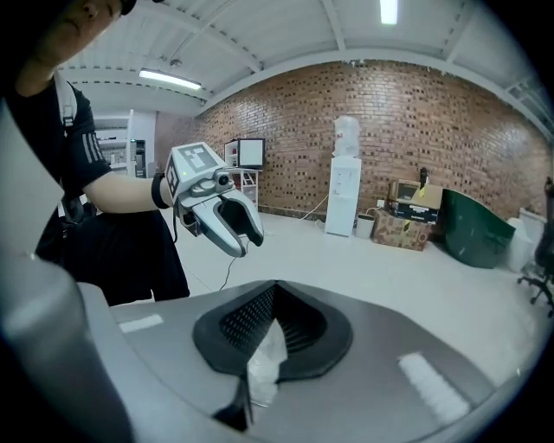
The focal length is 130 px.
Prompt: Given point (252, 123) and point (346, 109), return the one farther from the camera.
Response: point (252, 123)

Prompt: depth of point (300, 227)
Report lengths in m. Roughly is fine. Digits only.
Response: 1.6

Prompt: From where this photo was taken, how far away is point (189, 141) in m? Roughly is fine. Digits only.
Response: 3.1

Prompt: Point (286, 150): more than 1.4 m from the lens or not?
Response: yep

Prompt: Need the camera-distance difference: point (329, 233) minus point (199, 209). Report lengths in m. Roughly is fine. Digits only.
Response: 1.3

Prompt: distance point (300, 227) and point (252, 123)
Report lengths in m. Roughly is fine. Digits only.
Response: 1.9

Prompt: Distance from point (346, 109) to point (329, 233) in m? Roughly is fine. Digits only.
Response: 1.6

